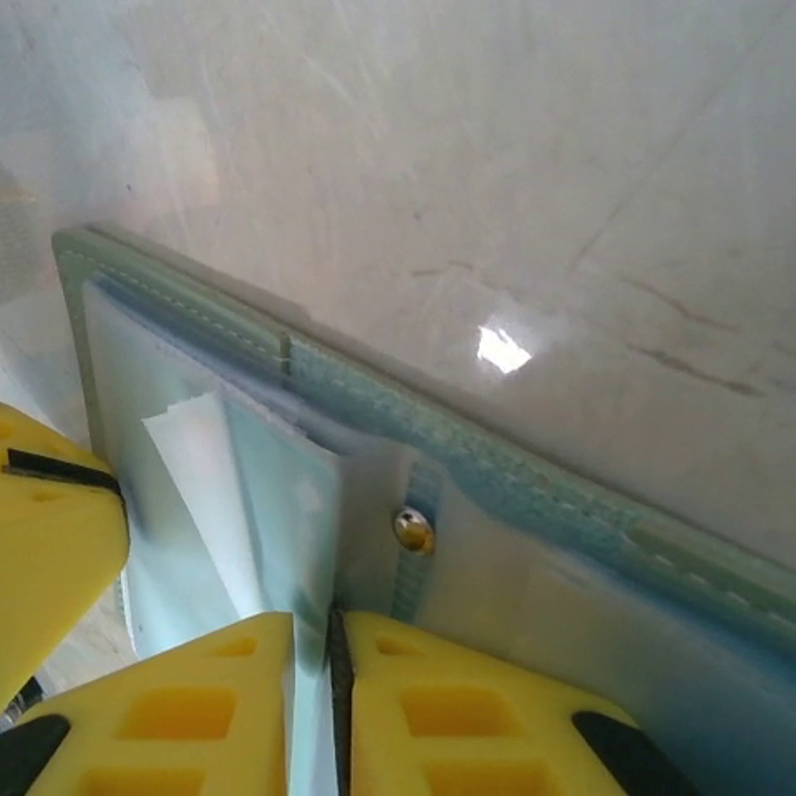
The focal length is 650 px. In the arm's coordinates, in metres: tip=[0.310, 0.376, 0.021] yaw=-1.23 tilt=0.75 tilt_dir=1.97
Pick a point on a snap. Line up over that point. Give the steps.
Snap: pixel (412, 528)
Spot straight below the gripper: (325, 637)
Gap right in the image ≈ 0.010 m
Gap up in the image ≈ 0.023 m
Image right, in the arm's axes = (cos(yaw), sin(yaw)) = (cos(-1.23), sin(-1.23)) = (0.334, -0.942)
Image up, in the arm's axes = (-sin(yaw), cos(yaw)) = (0.942, 0.334)
Move = gap right × image right + gap up × image up = 0.010 × (0.334, -0.942) + 0.023 × (0.942, 0.334) = (0.025, -0.002) m
Goal = tip + move = (0.310, 0.376) + (0.025, -0.002) = (0.335, 0.374) m
Distance to move = √(0.025² + (-0.002)²) = 0.025 m
Lined up before the move (within 0.02 m)? 0.025 ≥ 0.02, so no
